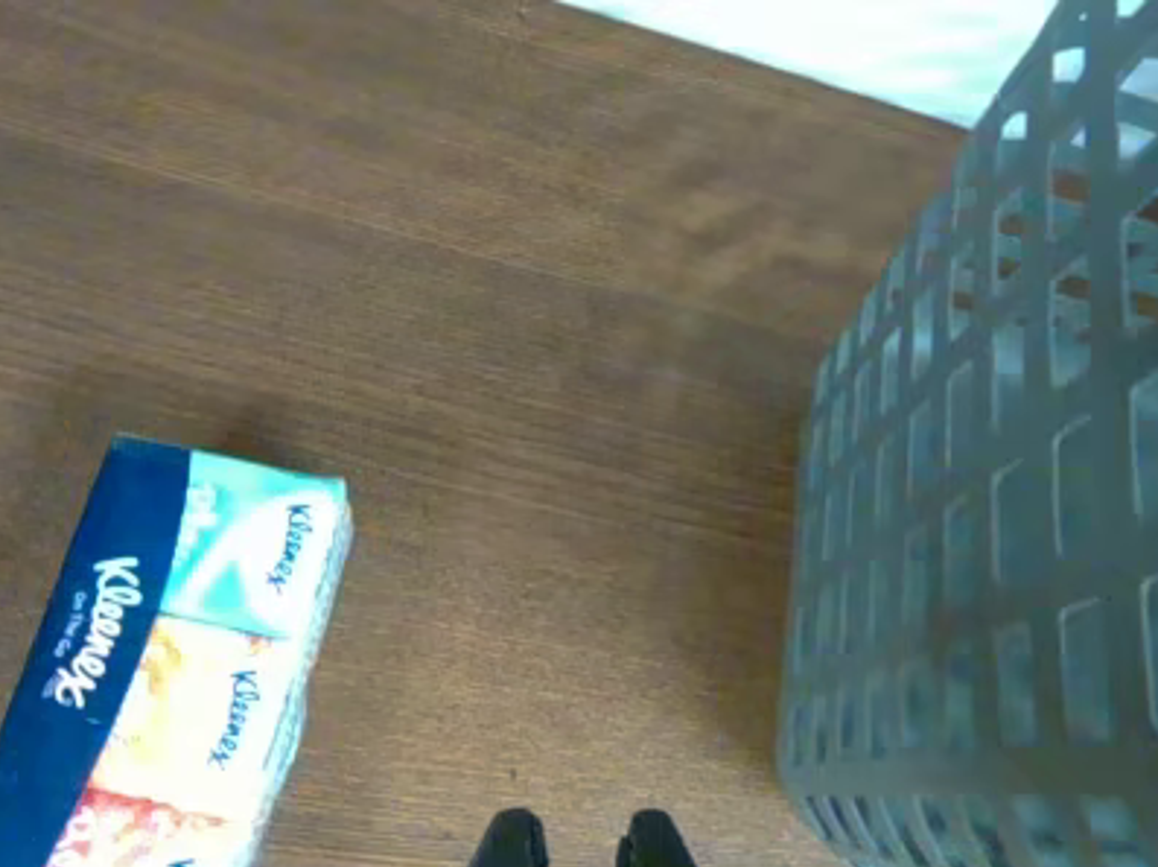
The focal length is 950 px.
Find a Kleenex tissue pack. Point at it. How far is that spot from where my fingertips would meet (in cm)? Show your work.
Where the fingertips would meet: pixel (616, 863), depth ≈ 9.5 cm
Kleenex tissue pack: pixel (144, 763), depth ≈ 26.8 cm
Ahead = object depth − fingertip depth = 26.8 − 9.5 = 17.3 cm
Right of the fingertips ≈ -13.6 cm
Down from the fingertips ≈ 3.3 cm
Distance = √(ahead² + right² + down²) = √(17.3² + (-13.6)² + 3.3²) = 22.3 cm
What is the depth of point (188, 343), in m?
0.364
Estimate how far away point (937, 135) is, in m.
0.486
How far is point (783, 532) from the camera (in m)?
0.400
